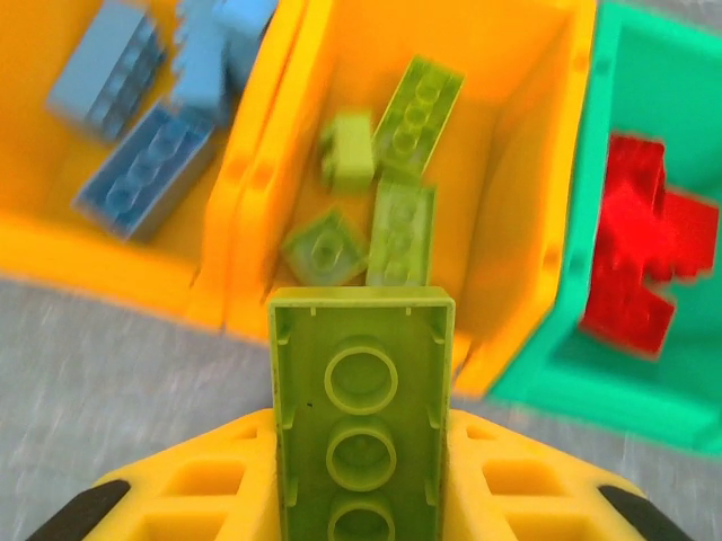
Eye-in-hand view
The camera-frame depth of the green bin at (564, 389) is 19.4 cm.
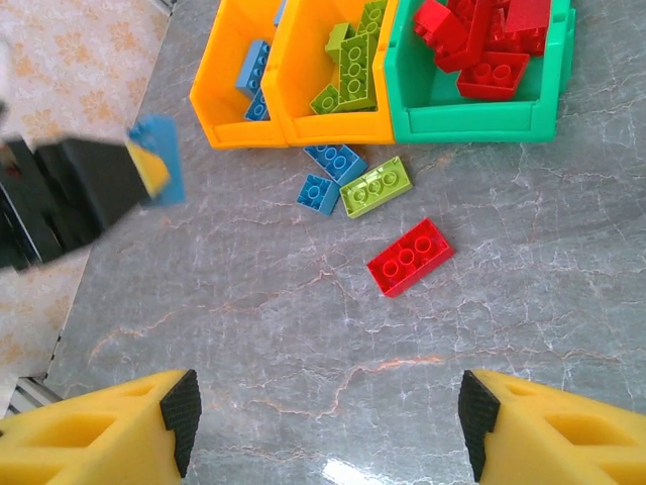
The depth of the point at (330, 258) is 37.8 cm.
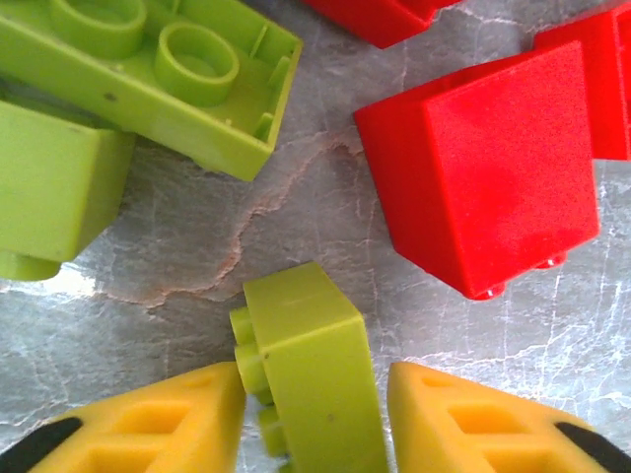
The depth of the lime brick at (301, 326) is 6.7 cm.
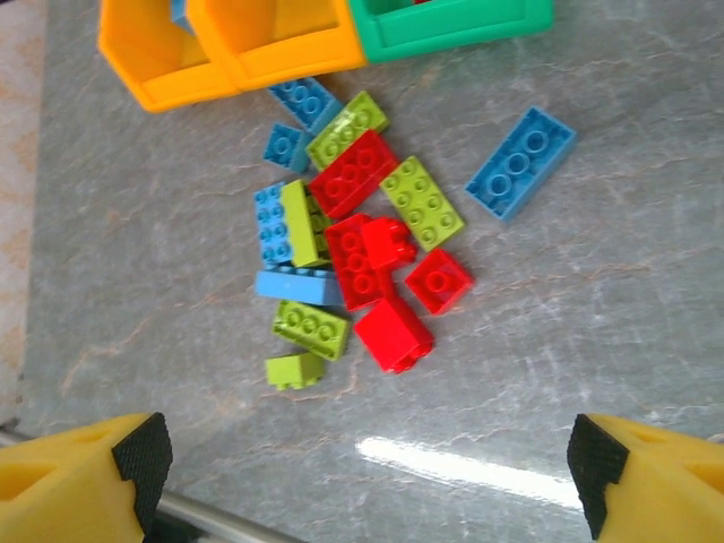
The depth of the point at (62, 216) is 53.7 cm.
